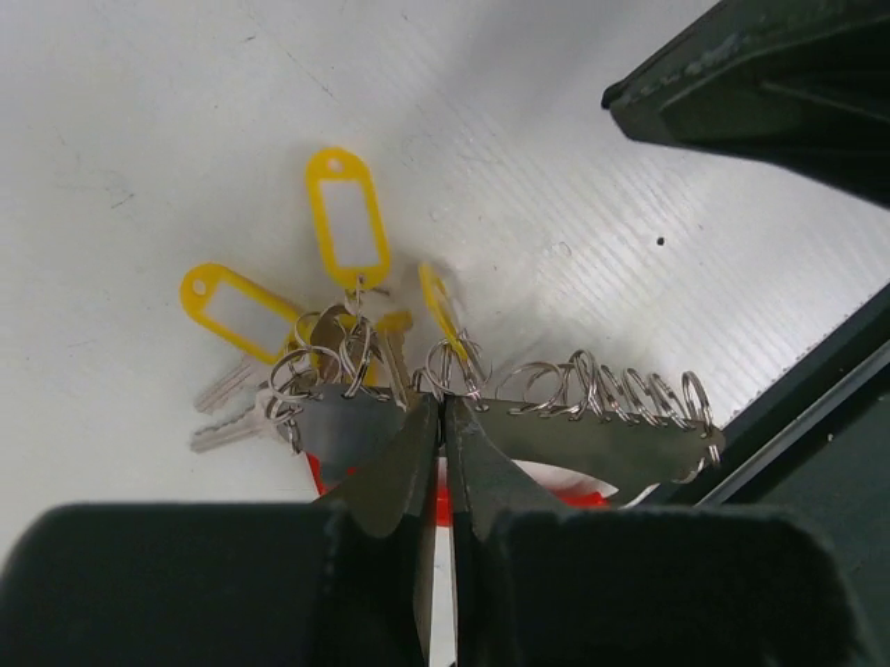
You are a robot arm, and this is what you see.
length estimate for the yellow tag @ (353, 246) - 4.7 centimeters.
the yellow tag @ (353, 246) breadth - 2.2 centimeters.
the yellow tag @ (353, 246) distance from lens - 18.7 centimeters.
Distance (the yellow tag @ (353, 246), the silver key @ (248, 371)) - 6.2 centimeters.
